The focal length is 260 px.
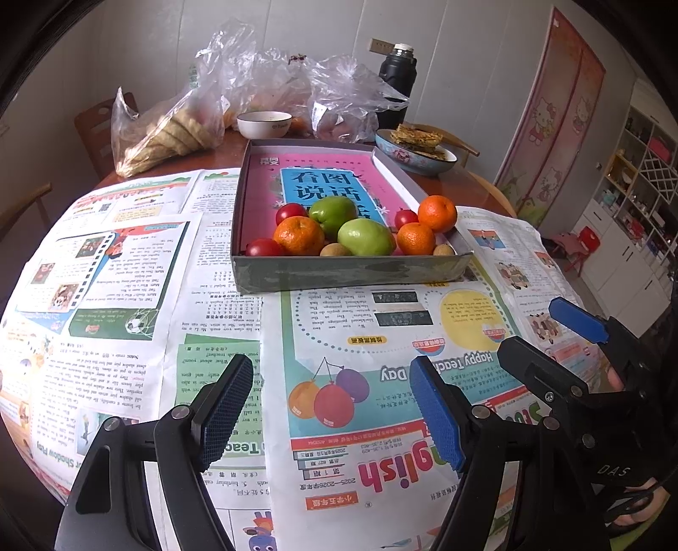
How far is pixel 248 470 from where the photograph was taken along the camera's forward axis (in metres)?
0.121

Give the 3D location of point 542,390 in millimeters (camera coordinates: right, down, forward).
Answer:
(96, 46, 85)

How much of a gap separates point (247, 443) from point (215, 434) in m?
0.080

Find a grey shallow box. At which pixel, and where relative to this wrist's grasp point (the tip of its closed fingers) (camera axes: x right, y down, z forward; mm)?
(352,273), offset (15, -49, 83)

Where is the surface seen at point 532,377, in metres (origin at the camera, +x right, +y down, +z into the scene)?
(0.094, 0.041, 0.092)

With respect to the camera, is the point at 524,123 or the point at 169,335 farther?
the point at 524,123

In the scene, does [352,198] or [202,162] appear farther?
[202,162]

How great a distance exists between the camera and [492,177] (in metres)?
1.423

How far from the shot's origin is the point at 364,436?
5.77 inches

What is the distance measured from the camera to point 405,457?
13.8cm

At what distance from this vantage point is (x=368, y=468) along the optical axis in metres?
0.131

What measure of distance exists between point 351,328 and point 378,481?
0.377 ft

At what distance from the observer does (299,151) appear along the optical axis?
40.3 cm

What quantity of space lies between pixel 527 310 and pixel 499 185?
5.595ft

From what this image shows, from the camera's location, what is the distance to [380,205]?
1.061 feet

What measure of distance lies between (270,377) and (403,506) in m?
0.122

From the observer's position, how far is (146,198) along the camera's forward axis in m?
0.288

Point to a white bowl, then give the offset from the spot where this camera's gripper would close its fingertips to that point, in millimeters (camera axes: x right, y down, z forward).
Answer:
(264,123), offset (-131, -346, 277)

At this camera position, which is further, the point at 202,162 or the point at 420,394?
the point at 202,162
